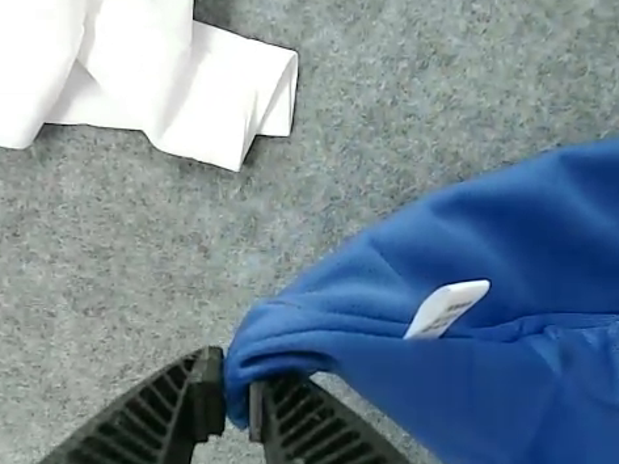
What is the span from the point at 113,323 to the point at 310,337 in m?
0.119

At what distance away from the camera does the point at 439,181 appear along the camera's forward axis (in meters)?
0.217

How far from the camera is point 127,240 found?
0.217 metres

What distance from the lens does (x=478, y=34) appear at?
0.211 m

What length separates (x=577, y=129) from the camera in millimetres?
216

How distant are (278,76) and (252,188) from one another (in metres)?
0.040

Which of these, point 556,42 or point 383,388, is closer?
point 383,388

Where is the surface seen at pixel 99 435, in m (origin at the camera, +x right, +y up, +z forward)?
(-0.035, -0.034, 0.095)

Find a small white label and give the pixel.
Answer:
[446,309]

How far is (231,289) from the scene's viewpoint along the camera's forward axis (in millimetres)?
220

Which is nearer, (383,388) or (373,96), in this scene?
(383,388)

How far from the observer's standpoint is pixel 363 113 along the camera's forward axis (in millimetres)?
213

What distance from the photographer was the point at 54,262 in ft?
0.714

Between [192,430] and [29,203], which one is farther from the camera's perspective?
[29,203]

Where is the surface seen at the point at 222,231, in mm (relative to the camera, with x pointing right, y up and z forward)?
(-32, 0, 218)

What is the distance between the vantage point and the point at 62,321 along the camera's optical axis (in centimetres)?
22.1

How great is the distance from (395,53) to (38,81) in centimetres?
11.9
